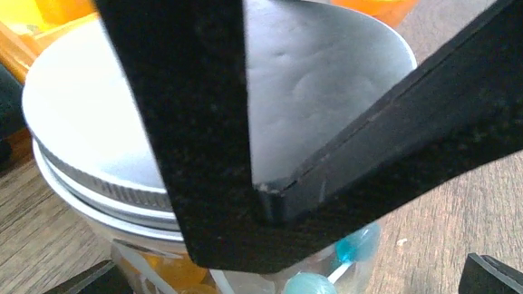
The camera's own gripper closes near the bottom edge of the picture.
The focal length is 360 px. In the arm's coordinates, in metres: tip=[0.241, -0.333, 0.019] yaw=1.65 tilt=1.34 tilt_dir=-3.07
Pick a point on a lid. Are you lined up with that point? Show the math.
Lid: pixel (309, 89)
Spot straight below the gripper: (296, 283)
Offset right in the image ≈ 0.001 m
Offset up in the image ≈ 0.010 m
Image right, in the arm's axes = (cos(yaw), sin(yaw)) = (cos(1.65), sin(1.65)) = (-0.079, 0.997)
Image up, in the arm's axes = (-sin(yaw), cos(yaw)) = (-0.997, -0.079)
Move = offset right × image right + offset up × image up = 0.001 × (-0.079, 0.997) + 0.010 × (-0.997, -0.079) = (-0.010, 0.000) m
Target = tip + move = (0.241, -0.333) + (-0.010, 0.000) = (0.231, -0.333) m
Distance to move = √((-0.010)² + 0.000²) = 0.010 m
Lined up (within 0.02 m)? 0.010 < 0.02, so yes
